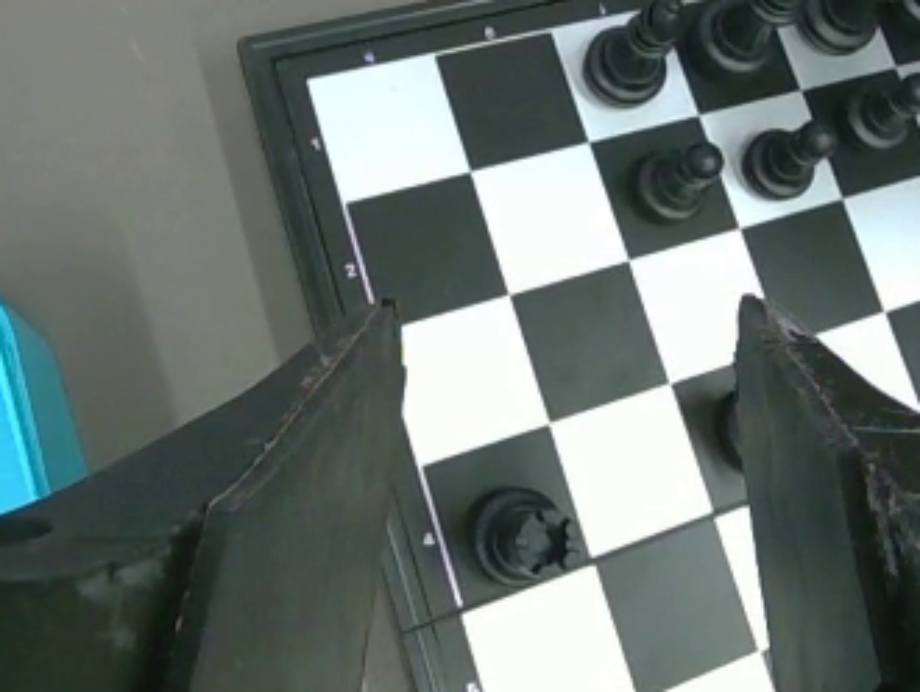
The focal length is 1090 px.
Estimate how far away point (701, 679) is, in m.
0.278
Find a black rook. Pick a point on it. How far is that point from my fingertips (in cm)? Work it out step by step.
Where the fingertips would meet: pixel (564, 329), depth ≈ 14.9 cm
Black rook: pixel (519, 531), depth ≈ 26.3 cm
Ahead = object depth - fingertip depth = 26.3 - 14.9 = 11.4 cm
Right of the fingertips ≈ -1.0 cm
Down from the fingertips ≈ 6.4 cm
Distance = √(ahead² + right² + down²) = √(11.4² + (-1.0)² + 6.4²) = 13.1 cm
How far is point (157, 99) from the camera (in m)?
0.304
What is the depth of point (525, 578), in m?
0.271
